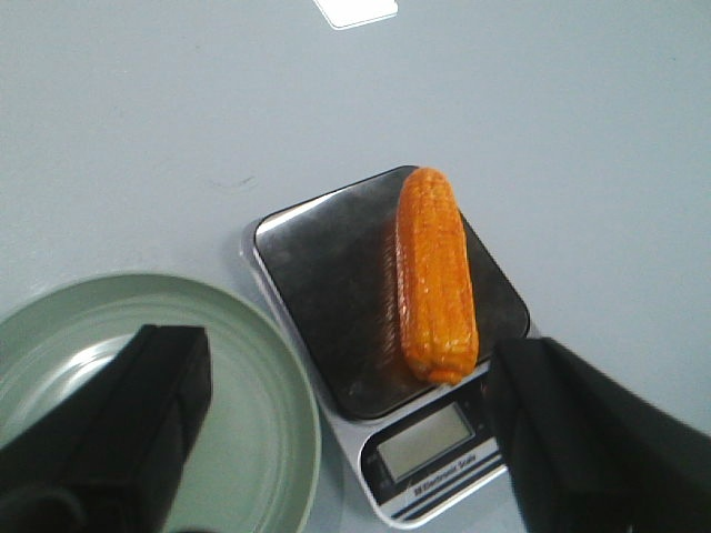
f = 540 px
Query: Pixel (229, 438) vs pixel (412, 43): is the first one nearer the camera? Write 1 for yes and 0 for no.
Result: 1
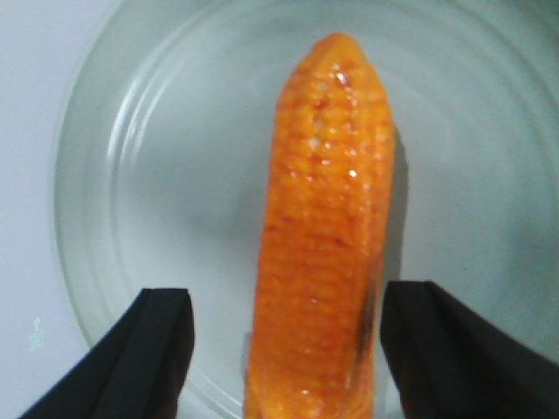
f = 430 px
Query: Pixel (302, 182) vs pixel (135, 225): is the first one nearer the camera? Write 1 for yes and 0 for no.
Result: 1
